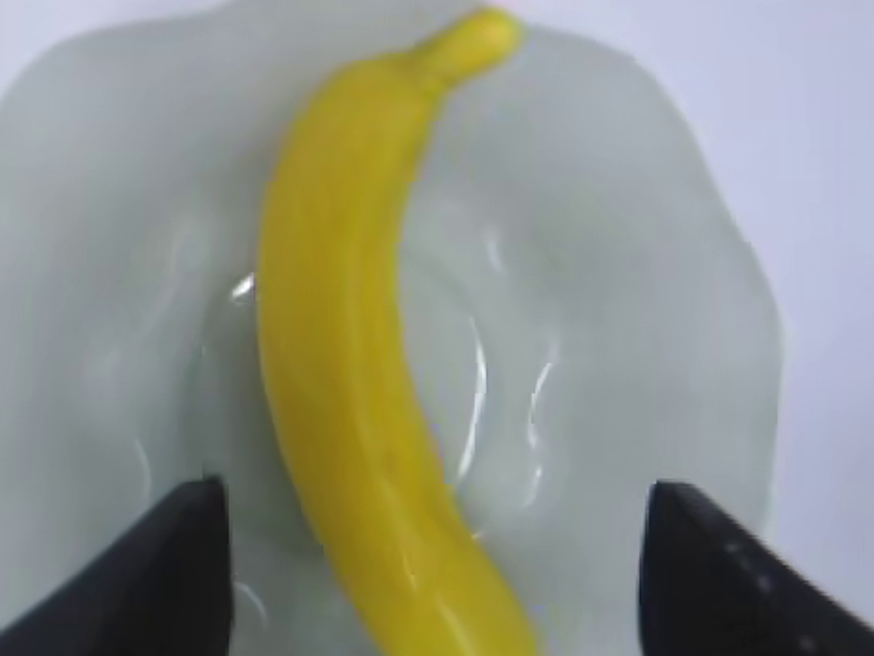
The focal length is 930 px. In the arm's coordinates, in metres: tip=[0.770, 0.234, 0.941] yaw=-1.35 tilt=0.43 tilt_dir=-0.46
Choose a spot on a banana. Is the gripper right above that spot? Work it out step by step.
Banana: at (377, 390)
Spot straight below the gripper: (293, 418)
Gap right in the image ≈ 0.021 m
Gap up in the image ≈ 0.008 m
Image right, in the arm's axes = (cos(yaw), sin(yaw)) = (cos(-1.35), sin(-1.35)) = (0.219, -0.976)
Image up, in the arm's axes = (-sin(yaw), cos(yaw)) = (0.976, 0.219)
Move = gap right · image right + gap up · image up = 0.021 · (0.219, -0.976) + 0.008 · (0.976, 0.219) = (0.012, -0.019) m
Goal = tip + move = (0.770, 0.234) + (0.012, -0.019) = (0.782, 0.215) m
Length of the move = √(0.012² + (-0.019)²) = 0.022 m
Lined up (within 0.02 m)? 0.022 ≥ 0.02, so no
